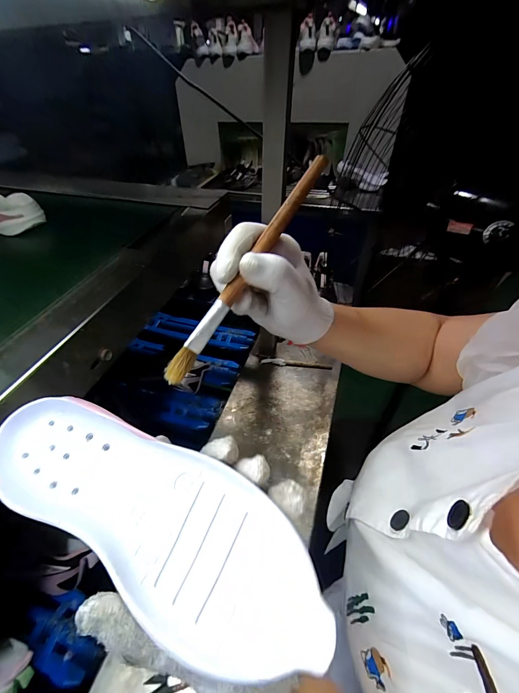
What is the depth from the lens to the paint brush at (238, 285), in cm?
21.5
